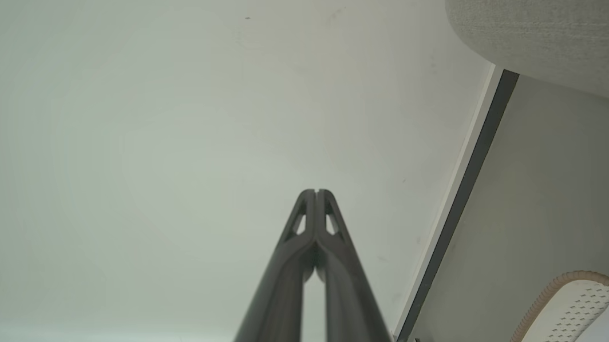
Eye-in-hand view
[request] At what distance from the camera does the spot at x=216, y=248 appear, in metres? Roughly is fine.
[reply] 0.50
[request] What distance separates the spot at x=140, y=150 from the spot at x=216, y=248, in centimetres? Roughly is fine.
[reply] 20
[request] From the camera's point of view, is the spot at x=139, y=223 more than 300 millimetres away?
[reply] Yes
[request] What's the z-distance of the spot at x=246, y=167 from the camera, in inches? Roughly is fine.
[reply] 18
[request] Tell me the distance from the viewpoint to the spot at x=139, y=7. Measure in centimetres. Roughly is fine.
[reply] 35
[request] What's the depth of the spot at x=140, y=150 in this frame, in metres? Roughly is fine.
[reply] 0.42
